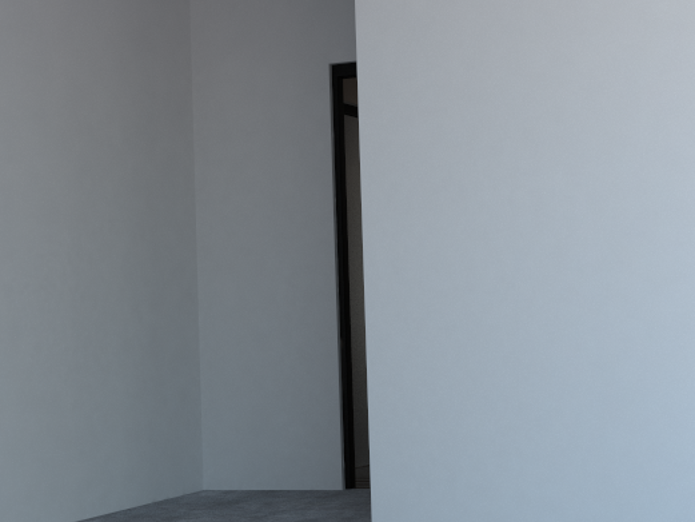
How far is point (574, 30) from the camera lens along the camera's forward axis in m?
3.74

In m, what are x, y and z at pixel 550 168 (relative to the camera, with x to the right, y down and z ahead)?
(0.65, -0.30, 3.76)

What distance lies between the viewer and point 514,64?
3.85 metres

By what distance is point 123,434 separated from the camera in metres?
5.56

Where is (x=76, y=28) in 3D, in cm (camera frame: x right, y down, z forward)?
(-116, -101, 545)

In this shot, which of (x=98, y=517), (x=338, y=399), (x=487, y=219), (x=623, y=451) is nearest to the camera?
(x=623, y=451)

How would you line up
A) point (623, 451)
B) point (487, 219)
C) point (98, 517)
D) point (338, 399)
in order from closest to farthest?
point (623, 451) < point (487, 219) < point (98, 517) < point (338, 399)

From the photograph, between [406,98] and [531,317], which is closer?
[531,317]

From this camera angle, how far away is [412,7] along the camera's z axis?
4.08m

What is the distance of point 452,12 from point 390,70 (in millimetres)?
303

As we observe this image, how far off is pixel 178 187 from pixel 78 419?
4.42 feet

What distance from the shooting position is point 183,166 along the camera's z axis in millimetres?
6129

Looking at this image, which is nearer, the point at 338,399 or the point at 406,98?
the point at 406,98

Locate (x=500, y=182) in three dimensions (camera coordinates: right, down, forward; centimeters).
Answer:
(50, -26, 386)

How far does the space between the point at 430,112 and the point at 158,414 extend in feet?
8.07

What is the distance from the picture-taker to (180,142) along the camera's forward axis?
6121 mm

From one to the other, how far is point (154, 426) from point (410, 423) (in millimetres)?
2079

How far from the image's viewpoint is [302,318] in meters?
5.92

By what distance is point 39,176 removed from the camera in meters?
5.16

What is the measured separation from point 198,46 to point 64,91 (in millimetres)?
1070

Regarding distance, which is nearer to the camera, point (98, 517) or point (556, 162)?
point (556, 162)

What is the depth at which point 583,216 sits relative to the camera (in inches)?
145

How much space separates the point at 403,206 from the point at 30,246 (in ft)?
5.86
